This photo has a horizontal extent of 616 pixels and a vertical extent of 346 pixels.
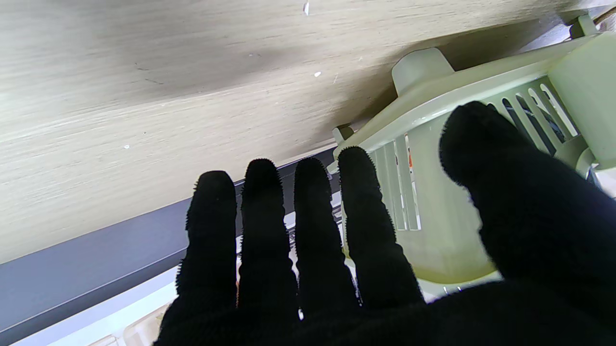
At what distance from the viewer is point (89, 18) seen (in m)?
0.094

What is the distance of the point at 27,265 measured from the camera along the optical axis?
45.3 cm

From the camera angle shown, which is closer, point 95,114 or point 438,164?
point 95,114

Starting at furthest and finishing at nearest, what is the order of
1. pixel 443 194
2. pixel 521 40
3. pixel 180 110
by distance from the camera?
pixel 521 40
pixel 443 194
pixel 180 110

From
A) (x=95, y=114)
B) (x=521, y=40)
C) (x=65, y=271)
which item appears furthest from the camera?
(x=65, y=271)

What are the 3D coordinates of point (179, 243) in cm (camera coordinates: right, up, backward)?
(-27.6, -15.4, -55.2)

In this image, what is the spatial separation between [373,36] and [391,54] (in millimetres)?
51

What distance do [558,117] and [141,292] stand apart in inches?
26.42

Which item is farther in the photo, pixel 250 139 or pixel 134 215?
pixel 134 215

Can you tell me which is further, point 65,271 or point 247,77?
point 65,271

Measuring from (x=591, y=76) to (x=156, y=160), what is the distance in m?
0.391

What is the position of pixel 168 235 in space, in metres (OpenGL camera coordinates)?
(-0.297, -0.134, -0.547)

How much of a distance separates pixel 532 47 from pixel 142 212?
0.720 meters

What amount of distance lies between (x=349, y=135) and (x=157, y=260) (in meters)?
0.455

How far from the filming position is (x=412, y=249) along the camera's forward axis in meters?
0.255

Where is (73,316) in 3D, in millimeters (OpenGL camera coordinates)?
(-411, -252, -447)

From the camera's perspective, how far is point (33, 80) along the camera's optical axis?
0.109 metres

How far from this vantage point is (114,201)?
13.45 inches

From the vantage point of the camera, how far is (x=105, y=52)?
0.110 meters

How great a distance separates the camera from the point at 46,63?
104 millimetres

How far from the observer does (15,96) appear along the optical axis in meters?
0.113

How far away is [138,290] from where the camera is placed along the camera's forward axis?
1.606 ft

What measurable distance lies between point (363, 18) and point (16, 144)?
21.4 cm
